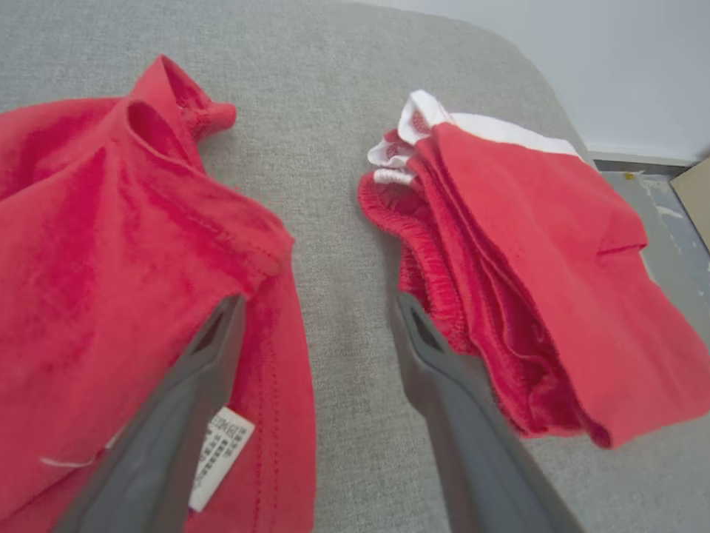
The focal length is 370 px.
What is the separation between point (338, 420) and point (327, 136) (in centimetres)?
14.4

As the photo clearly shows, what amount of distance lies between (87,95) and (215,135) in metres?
0.06

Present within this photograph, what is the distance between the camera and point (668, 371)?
159mm

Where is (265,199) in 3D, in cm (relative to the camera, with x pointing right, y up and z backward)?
(-4.2, 3.1, -16.9)

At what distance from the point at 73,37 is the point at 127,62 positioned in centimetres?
3.4

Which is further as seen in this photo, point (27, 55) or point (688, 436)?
point (688, 436)

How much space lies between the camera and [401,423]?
145mm

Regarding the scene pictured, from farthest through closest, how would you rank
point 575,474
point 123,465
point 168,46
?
point 168,46
point 575,474
point 123,465

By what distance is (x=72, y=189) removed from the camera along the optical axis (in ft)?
0.36

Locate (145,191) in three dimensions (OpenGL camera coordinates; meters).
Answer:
(-0.069, 0.025, -0.117)

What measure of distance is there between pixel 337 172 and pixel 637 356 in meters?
0.15

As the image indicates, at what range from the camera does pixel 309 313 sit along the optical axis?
0.15 m

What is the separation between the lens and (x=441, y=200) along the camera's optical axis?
0.15 metres

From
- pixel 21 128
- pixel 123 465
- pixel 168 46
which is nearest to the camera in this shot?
pixel 123 465

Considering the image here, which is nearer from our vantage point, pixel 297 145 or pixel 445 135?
pixel 445 135

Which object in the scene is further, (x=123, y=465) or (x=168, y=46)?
(x=168, y=46)

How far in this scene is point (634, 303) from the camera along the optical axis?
19.7 centimetres

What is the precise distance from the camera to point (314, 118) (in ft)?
0.67

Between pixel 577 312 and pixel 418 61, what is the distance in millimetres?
211

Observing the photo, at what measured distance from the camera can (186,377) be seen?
0.07 metres

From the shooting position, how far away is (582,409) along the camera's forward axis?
4.80 inches

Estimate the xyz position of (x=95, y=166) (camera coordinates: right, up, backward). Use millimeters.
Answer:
(-84, 33, -115)

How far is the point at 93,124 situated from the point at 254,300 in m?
0.10
